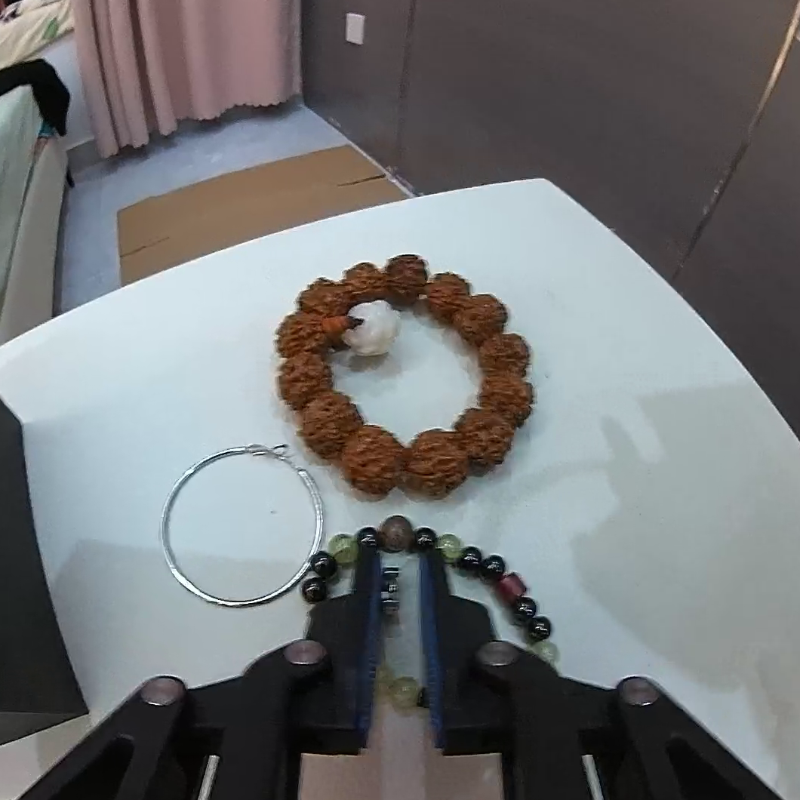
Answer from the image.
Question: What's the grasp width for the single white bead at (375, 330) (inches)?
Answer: Something like 0.7 inches.

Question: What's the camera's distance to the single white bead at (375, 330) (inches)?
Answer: Roughly 5.9 inches from the viewpoint.

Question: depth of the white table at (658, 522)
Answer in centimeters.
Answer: It's 13.8 centimeters away.

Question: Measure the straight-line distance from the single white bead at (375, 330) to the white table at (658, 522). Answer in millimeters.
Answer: That's roughly 116 millimeters.

